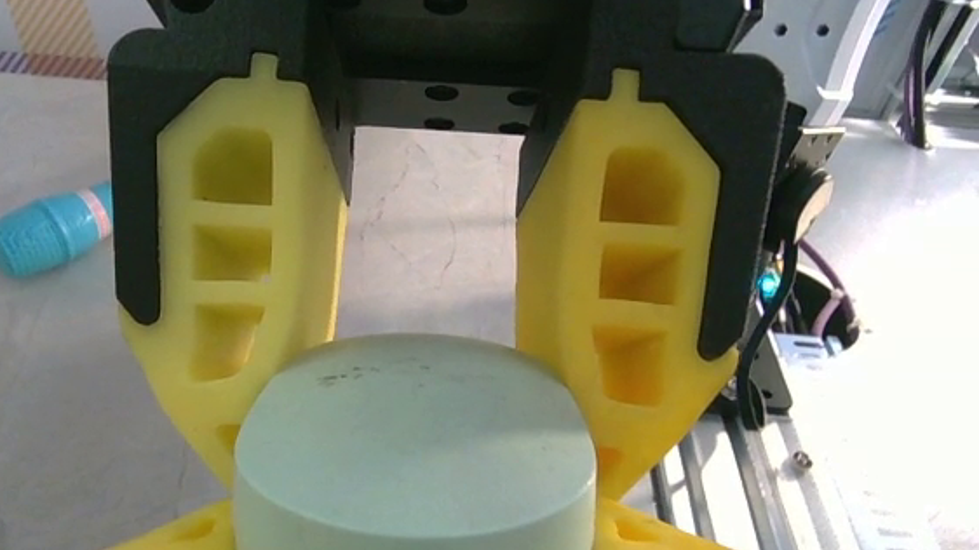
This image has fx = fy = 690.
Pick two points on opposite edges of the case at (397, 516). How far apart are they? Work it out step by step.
Real size ~ 3.6 cm
Opposite edges: (234, 516), (593, 516)
Size in the image = 593 - 234 = 359 px
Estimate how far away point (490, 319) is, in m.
0.442
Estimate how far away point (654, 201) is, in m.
0.092
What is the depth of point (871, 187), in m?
0.577
